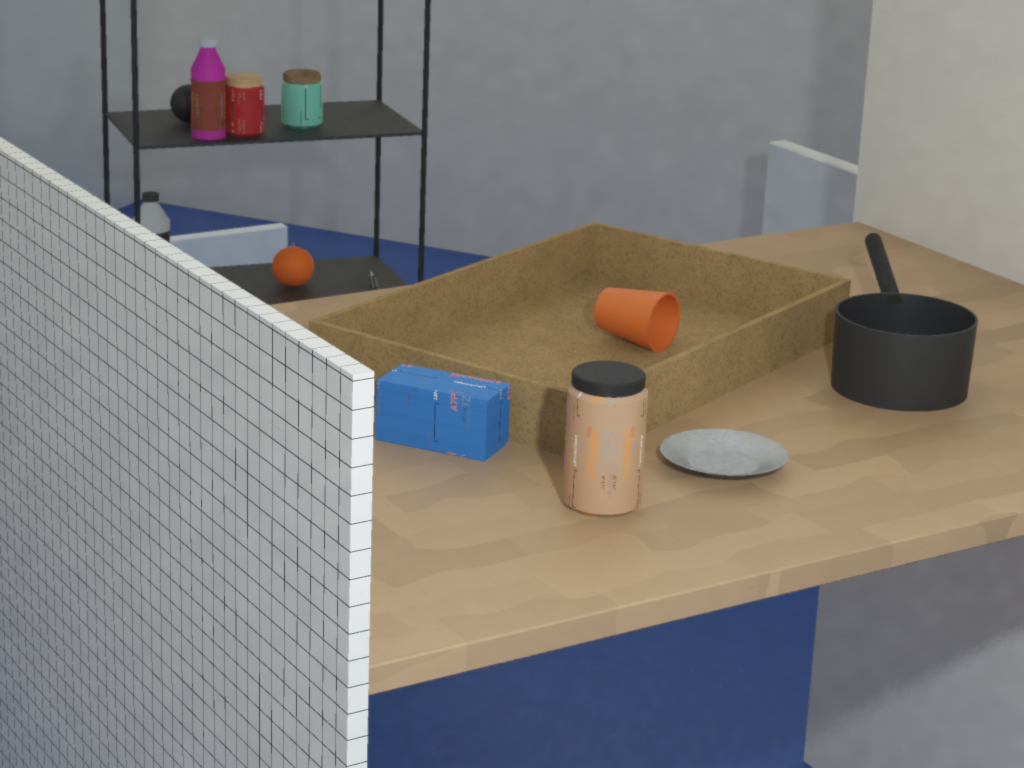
Question: Would you say the pot @ <901, 358> or the jar @ <605, 438> is farther from the camera?
Answer: the pot

Question: Depth estimate for the point at <860, 285>, please.
Answer: 3.15 metres

Question: What's the camera's distance to the cup @ <639, 316>?
Answer: 2.80 metres

Question: Estimate depth: the box @ <443, 412>.
Answer: 2.47 metres

Question: How far does the box @ <443, 412> sit from the cup @ <639, 316>?
Answer: 0.42 metres

